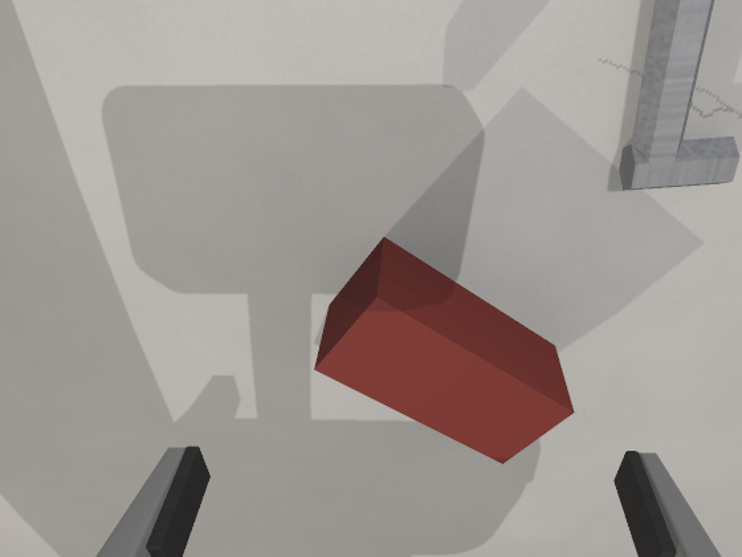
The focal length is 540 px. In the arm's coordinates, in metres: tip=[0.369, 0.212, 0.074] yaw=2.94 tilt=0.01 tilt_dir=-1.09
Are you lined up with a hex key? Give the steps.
Hex key: pixel (669, 106)
Where the gripper would land: (414, 388)
Offset right in the picture ≈ 0.044 m
Offset up in the picture ≈ 0.058 m
Picture right, in the arm's axes = (cos(yaw), sin(yaw)) = (cos(2.94), sin(2.94)) = (-0.980, 0.200)
Picture up, in the arm's axes = (-sin(yaw), cos(yaw)) = (-0.200, -0.980)
Move = offset right × picture right + offset up × picture up = 0.044 × (-0.980, 0.200) + 0.058 × (-0.200, -0.980) = (-0.055, -0.048) m
Goal = tip + move = (0.369, 0.212) + (-0.055, -0.048) = (0.314, 0.164) m
Length of the move = √((-0.055)² + (-0.048)²) = 0.073 m
Lined up (within 0.02 m)? 0.073 ≥ 0.02, so no
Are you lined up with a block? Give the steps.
Block: pixel (441, 356)
Where the gripper would land: (414, 388)
Offset right in the picture ≈ 0.005 m
Offset up in the picture ≈ 0.010 m
Picture right, in the arm's axes = (cos(yaw), sin(yaw)) = (cos(2.94), sin(2.94)) = (-0.980, 0.200)
Picture up, in the arm's axes = (-sin(yaw), cos(yaw)) = (-0.200, -0.980)
Move = offset right × picture right + offset up × picture up = 0.005 × (-0.980, 0.200) + 0.010 × (-0.200, -0.980) = (-0.007, -0.009) m
Goal = tip + move = (0.369, 0.212) + (-0.007, -0.009) = (0.362, 0.203) m
Length of the move = √((-0.007)² + (-0.009)²) = 0.011 m
Lined up (within 0.02 m)? 0.011 < 0.02, so yes
